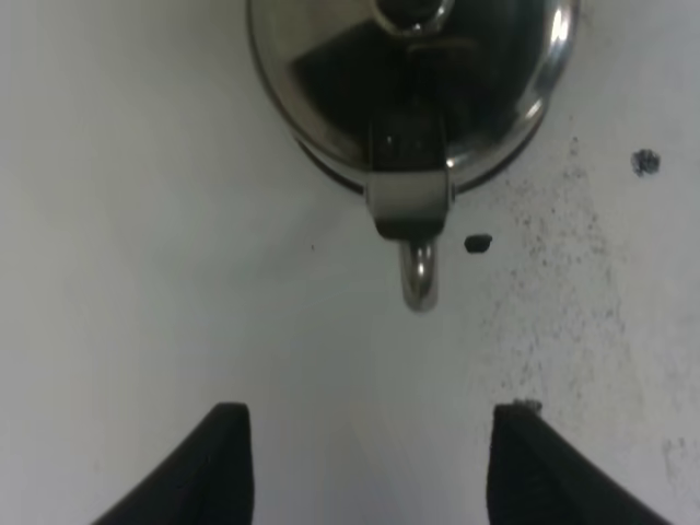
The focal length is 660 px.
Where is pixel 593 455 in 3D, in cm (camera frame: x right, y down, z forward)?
(8.7, 6.9, 24.4)

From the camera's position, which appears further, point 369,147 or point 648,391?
point 648,391

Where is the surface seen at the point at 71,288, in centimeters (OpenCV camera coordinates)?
(-10.7, 0.8, 25.3)

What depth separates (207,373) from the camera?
25.3 centimetres

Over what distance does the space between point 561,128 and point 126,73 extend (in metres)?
0.15

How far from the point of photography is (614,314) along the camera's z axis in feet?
0.77

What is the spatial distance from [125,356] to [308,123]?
144 mm

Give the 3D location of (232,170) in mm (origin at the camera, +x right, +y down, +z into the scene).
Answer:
(-45, -35, 242)

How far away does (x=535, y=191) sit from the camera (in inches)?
9.14

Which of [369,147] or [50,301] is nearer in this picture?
[369,147]

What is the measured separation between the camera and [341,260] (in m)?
0.24

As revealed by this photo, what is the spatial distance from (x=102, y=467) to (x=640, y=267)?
0.21 metres

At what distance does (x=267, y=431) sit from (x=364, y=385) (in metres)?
0.04

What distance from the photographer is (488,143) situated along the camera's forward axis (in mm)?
155

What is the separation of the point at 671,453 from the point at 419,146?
16.9 centimetres

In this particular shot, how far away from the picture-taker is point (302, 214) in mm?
241

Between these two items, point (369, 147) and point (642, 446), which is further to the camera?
point (642, 446)

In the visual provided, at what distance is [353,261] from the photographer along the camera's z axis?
0.24 meters

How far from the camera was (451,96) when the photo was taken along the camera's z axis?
0.15 meters

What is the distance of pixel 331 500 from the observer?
255mm
